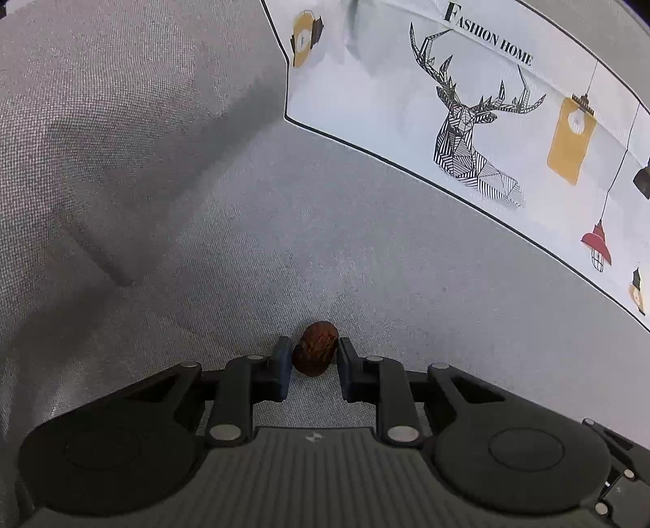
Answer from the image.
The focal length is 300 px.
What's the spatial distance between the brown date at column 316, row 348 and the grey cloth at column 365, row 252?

9.2 cm

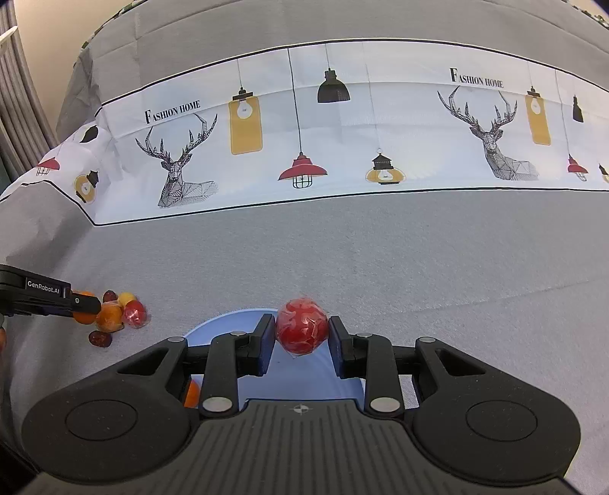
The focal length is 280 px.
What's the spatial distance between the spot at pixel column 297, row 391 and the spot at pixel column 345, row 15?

58.5 cm

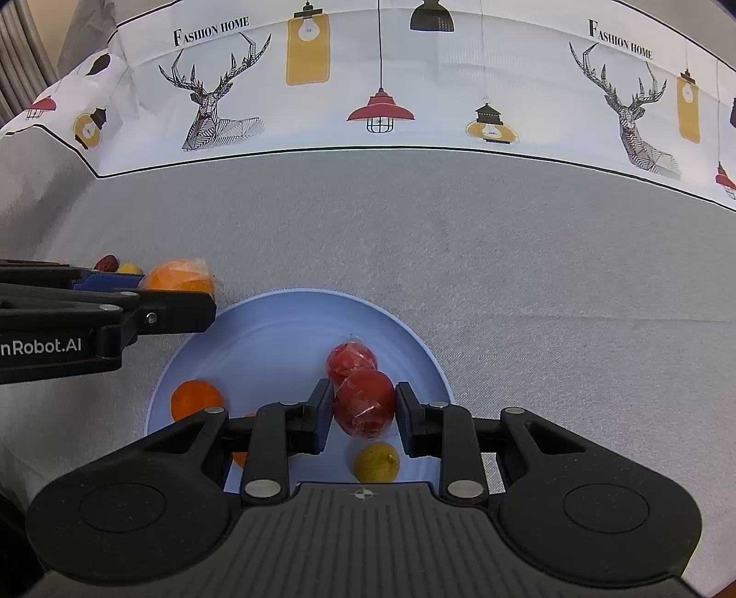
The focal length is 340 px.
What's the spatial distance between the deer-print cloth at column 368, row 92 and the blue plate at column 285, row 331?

33.1 cm

